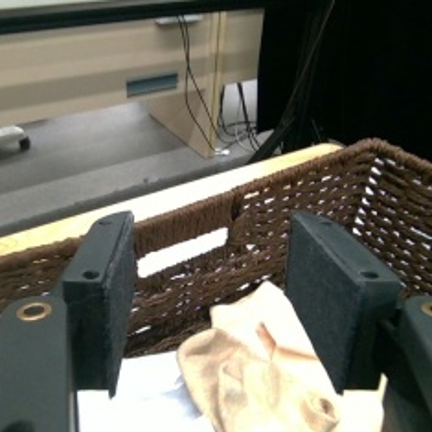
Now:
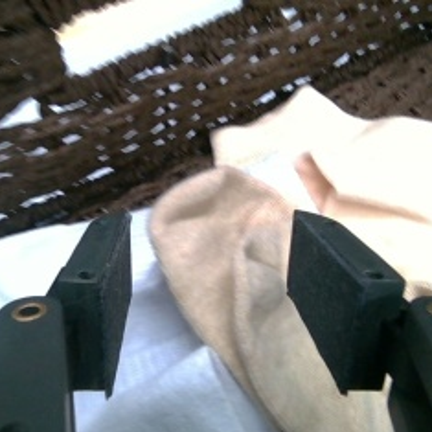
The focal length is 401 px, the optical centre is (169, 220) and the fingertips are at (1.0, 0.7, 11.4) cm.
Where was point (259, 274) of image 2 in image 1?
[230, 381]
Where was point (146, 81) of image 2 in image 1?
[175, 281]
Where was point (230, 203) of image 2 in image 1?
[219, 348]
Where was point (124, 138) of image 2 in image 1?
[160, 310]
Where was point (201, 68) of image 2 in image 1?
[204, 274]
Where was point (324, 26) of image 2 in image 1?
[272, 251]
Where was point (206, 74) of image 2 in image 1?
[207, 277]
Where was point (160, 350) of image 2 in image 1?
[177, 421]
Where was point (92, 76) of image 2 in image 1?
[149, 278]
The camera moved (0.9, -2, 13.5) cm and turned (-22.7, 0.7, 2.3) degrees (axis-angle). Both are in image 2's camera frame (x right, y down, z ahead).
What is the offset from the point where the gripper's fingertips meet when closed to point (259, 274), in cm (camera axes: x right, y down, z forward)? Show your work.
In image 1: (230, 381)
Lens distortion: small
With the camera's turn undone = (230, 381) rotated by (22.7, -0.7, -2.3) degrees = (224, 212)
Disparity in y = 212 - 274 = -62 px
Pixels from centre = 212 - 220 = -8 px
Depth = (focal length × move down - pixels from centre × move ahead) / disparity = (401 × (-2) - (-8) × 13.5) / (-62) = (-802 - (-108)) / (-62) = -694 / (-62) = 11.2 cm
Right of the camera = (x - centre x) × depth / focal length = (259 - 169) × 11.2 / 401 = 2.5 cm
Down from the camera = (y - centre y) × depth / focal length = (274 - 220) × 11.2 / 401 = 1.5 cm
From the fingertips = (right, down, depth) - fingertips = (2.5, 1.5, 11.2) - (1.0, 0.7, 11.4) = (1.5, 0.8, -0.2) cm
Is that point where the fingertips would close? yes
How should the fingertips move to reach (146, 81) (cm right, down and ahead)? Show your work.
In image 1: (175, 281)
Lens distortion: small
With the camera's turn undone = (175, 281) rotated by (22.7, -0.7, -2.3) degrees = (169, 119)
Disparity in y = 119 - 81 = 38 px
Pixels from centre = 119 - 220 = -101 px
Depth = (focal length × move down - pixels from centre × move ahead) / disparity = (401 × (-2) - (-101) × 13.5) / 38 = (-802 - (-1363.5)) / 38 = 561.5 / 38 = 14.8 cm
Right of the camera = (x - centre x) × depth / focal length = (146 - 169) × 14.8 / 401 = -0.8 cm
Down from the camera = (y - centre y) × depth / focal length = (81 - 220) × 14.8 / 401 = -5.1 cm
From the fingertips = (right, down, depth) - fingertips = (-0.8, -5.1, 14.8) - (1.0, 0.7, 11.4) = (-1.8, -5.8, 3.4) cm
Is that point where the fingertips would close? no
